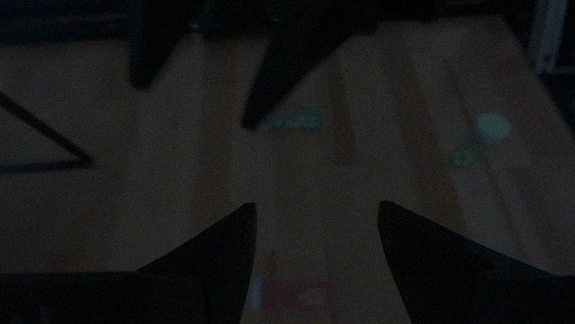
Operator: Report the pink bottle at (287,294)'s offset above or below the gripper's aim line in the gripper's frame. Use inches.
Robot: 5.1 inches down
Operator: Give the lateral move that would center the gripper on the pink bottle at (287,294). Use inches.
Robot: 0.5 inches left
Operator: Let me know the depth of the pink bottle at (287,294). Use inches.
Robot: Approximately 9.6 inches
